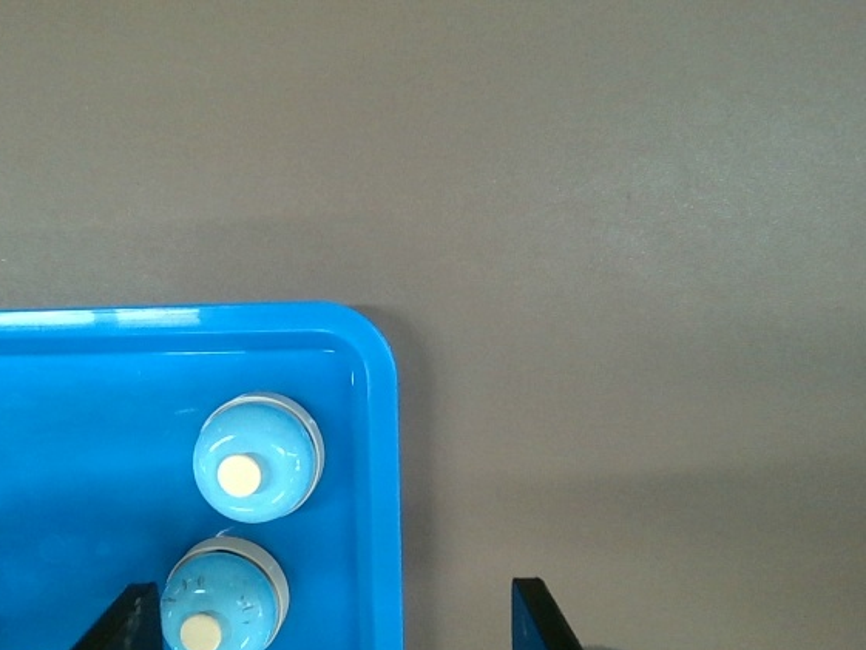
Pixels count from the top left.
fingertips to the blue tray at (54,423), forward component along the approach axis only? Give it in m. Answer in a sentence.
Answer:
The forward distance from the fingertips along the gripper's axis to the blue tray at (54,423) is 0.160m.
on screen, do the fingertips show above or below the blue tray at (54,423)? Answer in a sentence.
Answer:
The fingertips appear below the blue tray at (54,423) in the 2D image.
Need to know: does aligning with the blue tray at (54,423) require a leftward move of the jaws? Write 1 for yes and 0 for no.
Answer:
1
